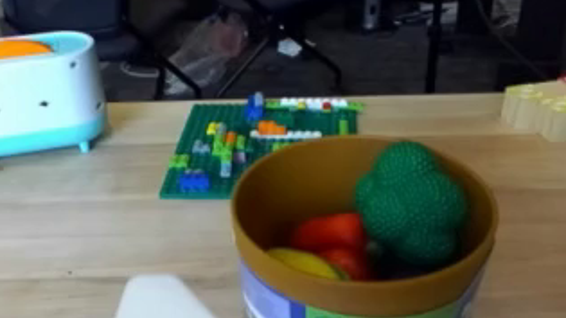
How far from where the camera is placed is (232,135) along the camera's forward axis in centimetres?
57.4

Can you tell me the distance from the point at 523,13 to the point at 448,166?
133.9 centimetres

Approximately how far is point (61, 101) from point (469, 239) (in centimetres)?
37.2

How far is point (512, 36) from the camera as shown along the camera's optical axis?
165.2 cm

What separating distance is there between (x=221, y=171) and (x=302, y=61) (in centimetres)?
265.7

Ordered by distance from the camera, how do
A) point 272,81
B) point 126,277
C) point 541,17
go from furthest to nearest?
point 272,81 → point 541,17 → point 126,277

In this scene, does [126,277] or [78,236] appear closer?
[126,277]

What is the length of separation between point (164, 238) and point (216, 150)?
0.105 meters

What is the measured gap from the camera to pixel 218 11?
3.069 m

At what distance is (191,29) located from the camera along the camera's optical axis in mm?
3091

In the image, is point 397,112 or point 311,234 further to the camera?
point 397,112

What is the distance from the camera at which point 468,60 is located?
3.003m

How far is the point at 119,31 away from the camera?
6.908 ft

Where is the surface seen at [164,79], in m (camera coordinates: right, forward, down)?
(-0.428, 2.394, -0.283)

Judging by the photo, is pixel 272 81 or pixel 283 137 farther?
pixel 272 81

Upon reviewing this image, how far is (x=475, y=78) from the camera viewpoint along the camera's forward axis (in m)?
2.840

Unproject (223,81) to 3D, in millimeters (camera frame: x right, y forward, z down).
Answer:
(-255, 2851, -331)

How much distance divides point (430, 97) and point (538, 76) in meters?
1.095

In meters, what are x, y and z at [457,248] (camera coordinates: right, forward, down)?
(0.097, 0.359, 0.050)

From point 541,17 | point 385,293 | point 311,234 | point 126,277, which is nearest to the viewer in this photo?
point 385,293

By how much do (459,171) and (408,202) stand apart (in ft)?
0.132

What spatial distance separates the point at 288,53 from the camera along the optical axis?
3228mm

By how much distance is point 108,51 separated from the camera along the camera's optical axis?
213.1cm
